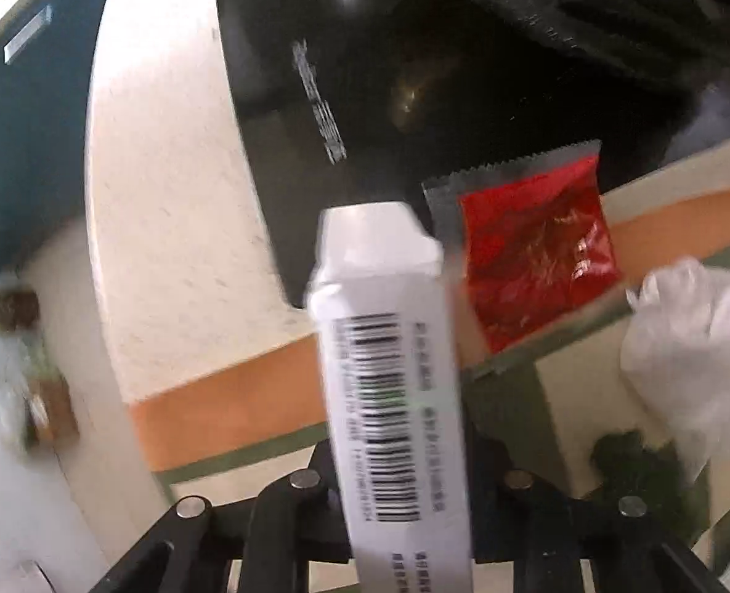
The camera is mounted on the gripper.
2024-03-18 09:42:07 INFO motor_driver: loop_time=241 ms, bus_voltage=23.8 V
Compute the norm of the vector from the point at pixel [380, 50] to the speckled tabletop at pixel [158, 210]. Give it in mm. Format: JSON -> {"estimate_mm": 118}
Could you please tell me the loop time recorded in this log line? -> The loop time recorded is 241 ms.
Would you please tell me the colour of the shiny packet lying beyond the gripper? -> The packet is red.
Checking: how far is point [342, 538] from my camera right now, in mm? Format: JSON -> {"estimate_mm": 66}
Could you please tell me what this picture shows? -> A black gripper is holding a long white box with a barcode above a table, with a shiny red packet and a crumpled white item nearby.
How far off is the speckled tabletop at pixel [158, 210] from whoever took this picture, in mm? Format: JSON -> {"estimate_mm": 142}
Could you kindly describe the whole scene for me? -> A black gripper at the bottom of the view holds a slim white box printed with a barcode and small text. Behind it is a pale speckled surface with orange and green bands at its edge, where a glossy black panel and a red packet can be seen. A crumpled white item is on the right, and a blurry floor with some objects shows on the left.
